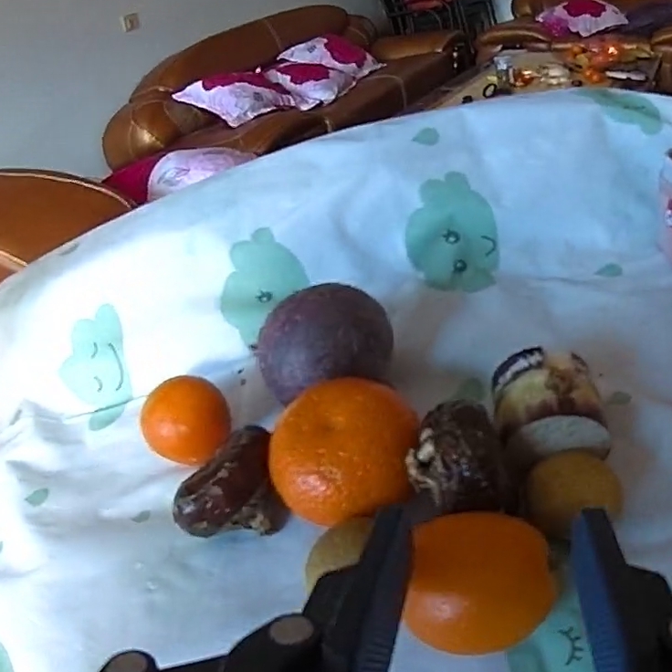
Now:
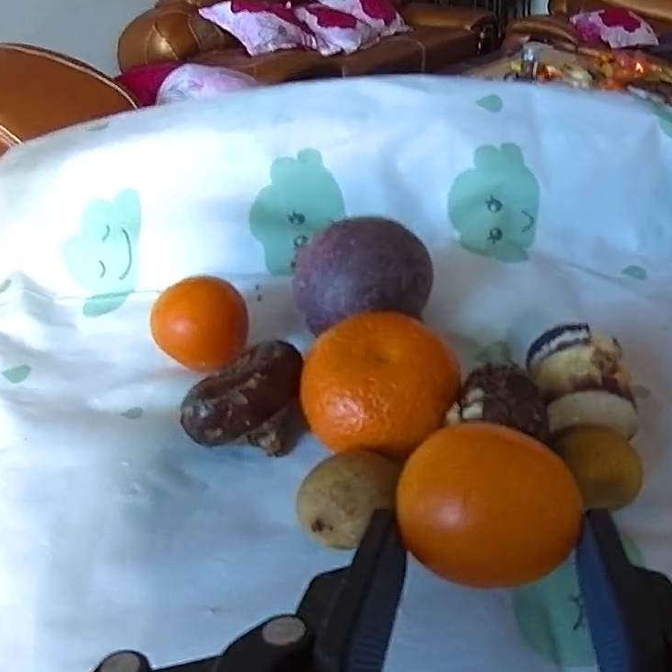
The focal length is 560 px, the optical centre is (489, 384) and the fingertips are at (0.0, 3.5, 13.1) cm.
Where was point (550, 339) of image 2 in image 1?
[505, 369]
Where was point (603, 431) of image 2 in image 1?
[569, 456]
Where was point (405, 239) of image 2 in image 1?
[353, 300]
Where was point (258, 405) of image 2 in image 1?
[234, 493]
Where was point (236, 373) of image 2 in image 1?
[211, 466]
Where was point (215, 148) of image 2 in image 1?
[175, 247]
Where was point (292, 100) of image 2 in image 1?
[238, 184]
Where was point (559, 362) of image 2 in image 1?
[514, 392]
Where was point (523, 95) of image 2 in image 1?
[458, 119]
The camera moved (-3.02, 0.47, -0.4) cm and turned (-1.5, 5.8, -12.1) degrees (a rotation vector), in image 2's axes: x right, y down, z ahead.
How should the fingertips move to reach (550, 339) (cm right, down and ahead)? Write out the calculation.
In image 1: (505, 369)
Lens distortion: small
Without the rotation = (505, 369) rotated by (1.5, -5.8, 12.1) degrees = (453, 352)
Parallax in x = 453 − 550 = -97 px
Pixels from centre = 453 − 489 = -36 px
Depth = (focal length × move right − pixels from centre × move ahead) / parallax = (560 × (-3.02) − (-36) × (-0.4)) / (-97) = (-1691.2 − 14.4) / (-97) = -1705.6 / (-97) = 17.6 cm
Right of the camera = (x − centre x) × depth / focal length = (550 − 489) × 17.6 / 560 = 1.9 cm
Down from the camera = (y − centre y) × depth / focal length = (339 − 384) × 17.6 / 560 = -1.4 cm
From the fingertips = (right, down, depth) − fingertips = (1.9, -1.4, 17.6) − (0.0, 3.5, 13.1) = (1.9, -4.9, 4.5) cm
Between the fingers? no
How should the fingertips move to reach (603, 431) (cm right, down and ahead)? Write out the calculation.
In image 1: (569, 456)
Lens distortion: small
Without the rotation = (569, 456) rotated by (1.5, -5.8, 12.1) degrees = (497, 450)
Parallax in x = 497 − 603 = -106 px
Pixels from centre = 497 − 489 = 8 px
Depth = (focal length × move right − pixels from centre × move ahead) / parallax = (560 × (-3.02) − 8 × (-0.4)) / (-106) = (-1691.2 − (-3.2)) / (-106) = -1688 / (-106) = 15.9 cm
Right of the camera = (x − centre x) × depth / focal length = (603 − 489) × 15.9 / 560 = 3.2 cm
Down from the camera = (y − centre y) × depth / focal length = (431 − 384) × 15.9 / 560 = 1.3 cm
From the fingertips = (right, down, depth) − fingertips = (3.2, 1.3, 15.9) − (0.0, 3.5, 13.1) = (3.2, -2.2, 2.8) cm
Between the fingers? no
